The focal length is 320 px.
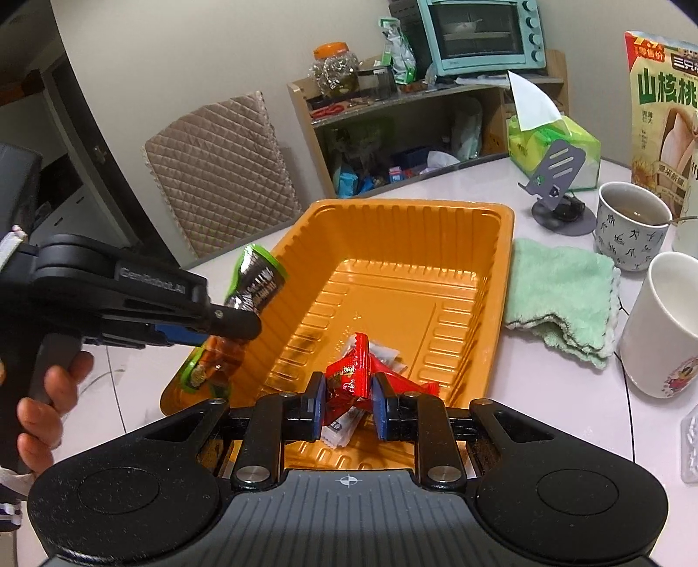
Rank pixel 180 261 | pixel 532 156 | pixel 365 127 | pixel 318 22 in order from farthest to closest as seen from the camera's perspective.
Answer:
pixel 180 261 → pixel 365 127 → pixel 318 22 → pixel 532 156

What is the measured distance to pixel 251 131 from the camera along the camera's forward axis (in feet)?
2.83

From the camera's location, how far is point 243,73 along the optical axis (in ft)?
2.98

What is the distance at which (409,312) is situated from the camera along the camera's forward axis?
297 millimetres

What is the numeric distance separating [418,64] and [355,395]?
1102 millimetres

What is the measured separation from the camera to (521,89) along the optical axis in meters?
0.34

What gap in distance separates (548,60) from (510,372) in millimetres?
1167

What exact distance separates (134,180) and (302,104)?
2.718 feet

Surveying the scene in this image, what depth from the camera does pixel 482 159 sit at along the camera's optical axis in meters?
0.49

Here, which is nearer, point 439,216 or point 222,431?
point 222,431

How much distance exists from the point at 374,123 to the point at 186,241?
2.711 feet

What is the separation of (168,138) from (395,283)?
3.062 feet

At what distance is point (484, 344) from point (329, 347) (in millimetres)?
153

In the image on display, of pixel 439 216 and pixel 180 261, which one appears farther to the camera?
pixel 180 261

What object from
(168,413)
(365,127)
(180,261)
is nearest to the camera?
(168,413)

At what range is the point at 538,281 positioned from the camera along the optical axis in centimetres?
24.5

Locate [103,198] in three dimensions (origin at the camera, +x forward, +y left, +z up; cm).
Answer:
(224.5, 223.1, 93.8)

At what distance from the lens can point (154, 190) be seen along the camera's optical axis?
110.7cm

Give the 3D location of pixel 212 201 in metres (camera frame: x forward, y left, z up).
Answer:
(0.972, 0.448, 0.330)

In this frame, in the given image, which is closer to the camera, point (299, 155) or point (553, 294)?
point (553, 294)

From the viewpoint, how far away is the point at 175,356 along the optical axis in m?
0.34

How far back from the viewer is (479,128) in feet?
3.00

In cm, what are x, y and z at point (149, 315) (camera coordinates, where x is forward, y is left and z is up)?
(13.7, 9.6, -0.7)
